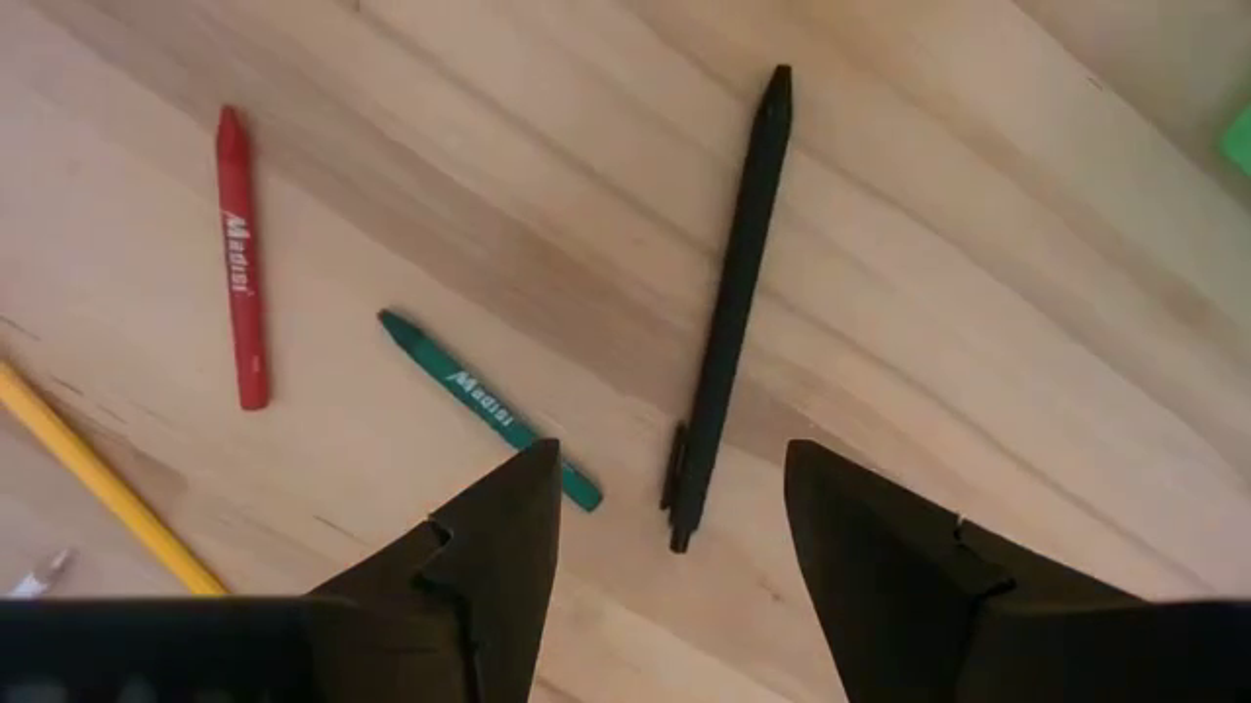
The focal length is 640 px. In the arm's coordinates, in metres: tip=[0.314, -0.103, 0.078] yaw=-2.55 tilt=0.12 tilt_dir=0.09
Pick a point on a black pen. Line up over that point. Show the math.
Black pen: pixel (733, 293)
Where the gripper would land: (685, 335)
Error right in the picture ≈ 0.014 m
Error up in the picture ≈ 0.014 m
Picture right, in the arm's axes = (cos(yaw), sin(yaw)) = (cos(-2.55), sin(-2.55)) = (-0.830, -0.558)
Picture up, in the arm's axes = (-sin(yaw), cos(yaw)) = (0.558, -0.830)
Move = error right × picture right + error up × picture up = 0.014 × (-0.830, -0.558) + 0.014 × (0.558, -0.830) = (-0.004, -0.019) m
Target = tip + move = (0.314, -0.103) + (-0.004, -0.019) = (0.310, -0.122) m
Length of the move = √((-0.004)² + (-0.019)²) = 0.019 m
Lined up to begin with (within 0.02 m)? 0.019 < 0.02, so yes
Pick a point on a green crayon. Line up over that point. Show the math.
Green crayon: pixel (491, 409)
Where the gripper would land: (685, 335)
Error right in the picture ≈ -0.058 m
Error up in the picture ≈ -0.024 m
Picture right, in the arm's axes = (cos(yaw), sin(yaw)) = (cos(-2.55), sin(-2.55)) = (-0.830, -0.558)
Picture up, in the arm's axes = (-sin(yaw), cos(yaw)) = (0.558, -0.830)
Move = error right × picture right + error up × picture up = -0.058 × (-0.830, -0.558) + (-0.024) × (0.558, -0.830) = (0.035, 0.052) m
Target = tip + move = (0.314, -0.103) + (0.035, 0.052) = (0.349, -0.051) m
Length of the move = √(0.035² + 0.052²) = 0.063 m
Lined up to begin with (within 0.02 m)? 0.063 ≥ 0.02, so no
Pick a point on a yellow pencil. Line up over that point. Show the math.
Yellow pencil: pixel (98, 479)
Where the gripper would land: (685, 335)
Error right in the picture ≈ -0.194 m
Error up in the picture ≈ -0.052 m
Picture right, in the arm's axes = (cos(yaw), sin(yaw)) = (cos(-2.55), sin(-2.55)) = (-0.830, -0.558)
Picture up, in the arm's axes = (-sin(yaw), cos(yaw)) = (0.558, -0.830)
Move = error right × picture right + error up × picture up = -0.194 × (-0.830, -0.558) + (-0.052) × (0.558, -0.830) = (0.132, 0.151) m
Target = tip + move = (0.314, -0.103) + (0.132, 0.151) = (0.446, 0.048) m
Length of the move = √(0.132² + 0.151²) = 0.201 m
Lined up to begin with (within 0.02 m)? 0.201 ≥ 0.02, so no
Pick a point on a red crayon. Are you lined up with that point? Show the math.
Red crayon: pixel (241, 256)
Where the gripper would land: (685, 335)
Error right in the picture ≈ -0.130 m
Error up in the picture ≈ 0.023 m
Picture right, in the arm's axes = (cos(yaw), sin(yaw)) = (cos(-2.55), sin(-2.55)) = (-0.830, -0.558)
Picture up, in the arm's axes = (-sin(yaw), cos(yaw)) = (0.558, -0.830)
Move = error right × picture right + error up × picture up = -0.130 × (-0.830, -0.558) + 0.023 × (0.558, -0.830) = (0.121, 0.053) m
Target = tip + move = (0.314, -0.103) + (0.121, 0.053) = (0.435, -0.050) m
Length of the move = √(0.121² + 0.053²) = 0.132 m
Lined up (within 0.02 m)? 0.132 ≥ 0.02, so no
